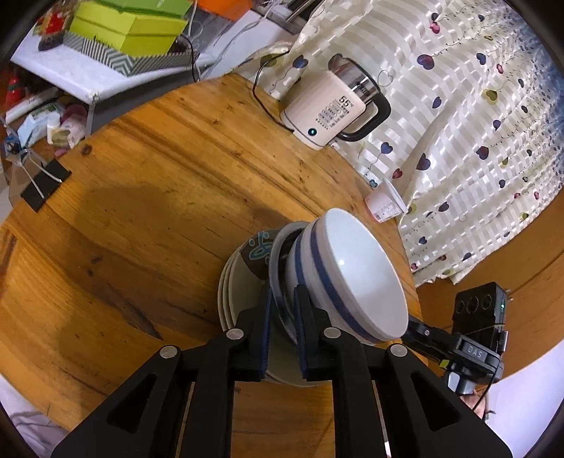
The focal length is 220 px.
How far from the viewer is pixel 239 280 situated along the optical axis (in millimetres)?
154

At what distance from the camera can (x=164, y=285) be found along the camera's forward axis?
0.481 feet

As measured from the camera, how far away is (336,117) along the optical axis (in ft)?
1.442

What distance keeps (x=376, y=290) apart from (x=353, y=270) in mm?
27

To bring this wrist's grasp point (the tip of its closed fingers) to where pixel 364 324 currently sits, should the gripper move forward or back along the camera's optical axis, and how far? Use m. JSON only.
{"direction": "back", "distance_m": 0.021}

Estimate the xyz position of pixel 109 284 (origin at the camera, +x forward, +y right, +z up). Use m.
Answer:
(0.116, -0.122, -0.035)

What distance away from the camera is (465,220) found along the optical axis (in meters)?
0.786

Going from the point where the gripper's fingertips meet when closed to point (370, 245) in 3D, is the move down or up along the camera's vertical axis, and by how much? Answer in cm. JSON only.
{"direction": "up", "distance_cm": 2.6}

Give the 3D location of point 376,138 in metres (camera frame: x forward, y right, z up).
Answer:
(0.648, 0.336, 0.339)

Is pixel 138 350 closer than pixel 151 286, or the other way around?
pixel 138 350

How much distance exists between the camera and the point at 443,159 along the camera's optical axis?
1.850 feet

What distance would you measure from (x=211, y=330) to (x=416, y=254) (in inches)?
46.91

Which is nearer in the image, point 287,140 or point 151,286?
point 151,286

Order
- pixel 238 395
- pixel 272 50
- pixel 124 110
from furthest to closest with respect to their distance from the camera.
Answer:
1. pixel 272 50
2. pixel 124 110
3. pixel 238 395

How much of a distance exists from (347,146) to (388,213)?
0.901 ft

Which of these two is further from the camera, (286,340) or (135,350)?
(286,340)

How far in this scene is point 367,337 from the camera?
0.374ft

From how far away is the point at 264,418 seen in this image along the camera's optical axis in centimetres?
13.5

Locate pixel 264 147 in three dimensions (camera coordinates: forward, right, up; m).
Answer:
(0.352, -0.027, 0.153)

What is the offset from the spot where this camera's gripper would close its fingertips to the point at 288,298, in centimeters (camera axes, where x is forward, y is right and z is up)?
(0.2, 0.5, -0.4)

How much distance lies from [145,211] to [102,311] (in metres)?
0.094

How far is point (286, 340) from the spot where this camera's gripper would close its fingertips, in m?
0.046

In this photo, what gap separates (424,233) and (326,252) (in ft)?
3.620

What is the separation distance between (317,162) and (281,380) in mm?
457

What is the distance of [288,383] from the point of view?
0.435 ft

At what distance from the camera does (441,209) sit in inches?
32.82

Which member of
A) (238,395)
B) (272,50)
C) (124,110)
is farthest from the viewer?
(272,50)
